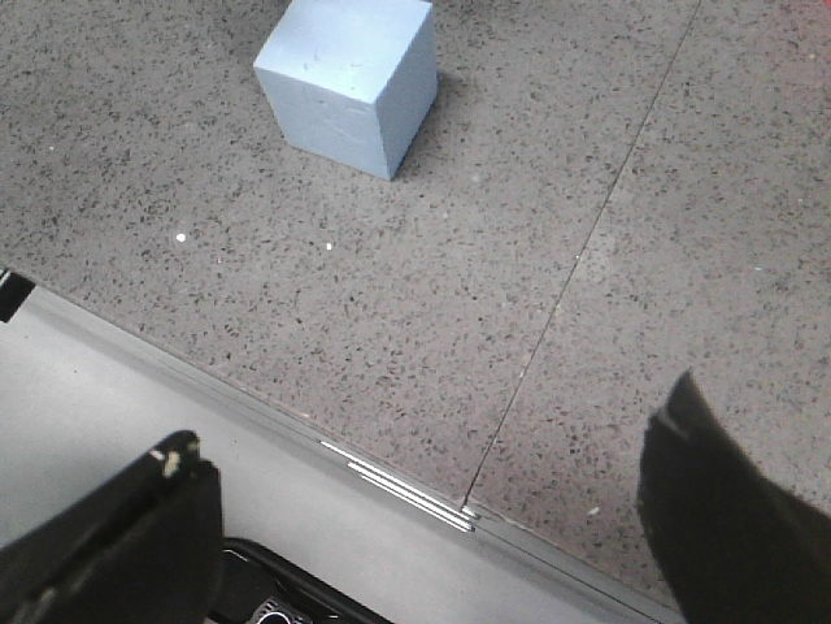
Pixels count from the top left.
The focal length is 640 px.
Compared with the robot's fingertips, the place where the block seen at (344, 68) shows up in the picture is higher.
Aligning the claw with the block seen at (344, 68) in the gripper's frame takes 3.3 cm to the left and 6.6 cm up.
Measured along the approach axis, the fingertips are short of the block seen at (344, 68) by 19.0 cm.
